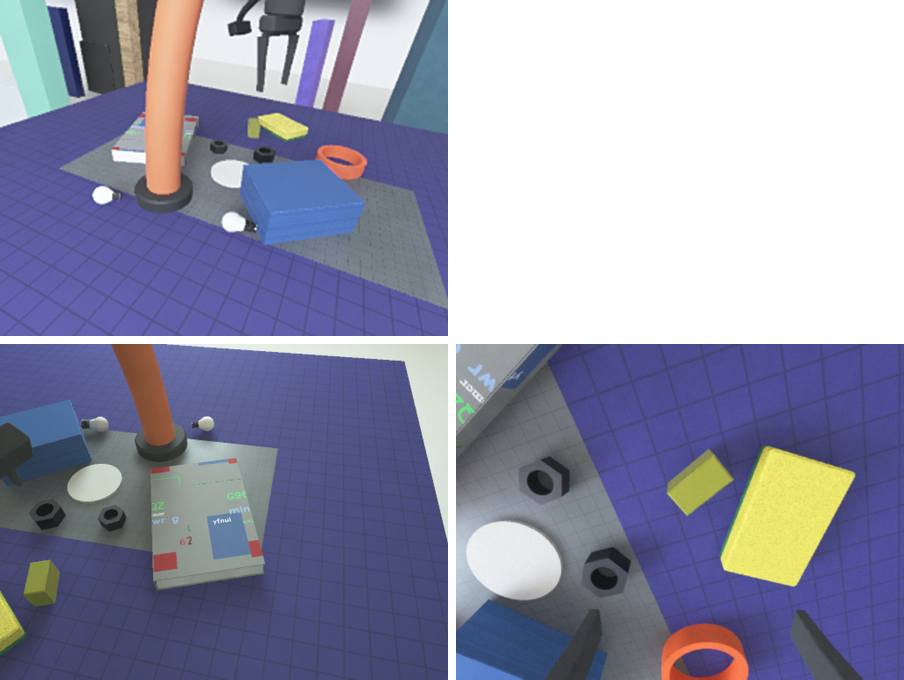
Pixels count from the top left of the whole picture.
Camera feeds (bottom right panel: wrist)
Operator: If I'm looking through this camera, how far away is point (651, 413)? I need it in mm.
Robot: 196 mm
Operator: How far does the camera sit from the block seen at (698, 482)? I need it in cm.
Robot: 18.3 cm
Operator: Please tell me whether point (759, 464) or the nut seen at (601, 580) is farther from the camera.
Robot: the nut seen at (601, 580)
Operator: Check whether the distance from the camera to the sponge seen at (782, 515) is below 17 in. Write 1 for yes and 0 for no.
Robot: 1
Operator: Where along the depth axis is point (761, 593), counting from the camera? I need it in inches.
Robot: 10.3 in
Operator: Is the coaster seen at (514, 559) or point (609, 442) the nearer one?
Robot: point (609, 442)
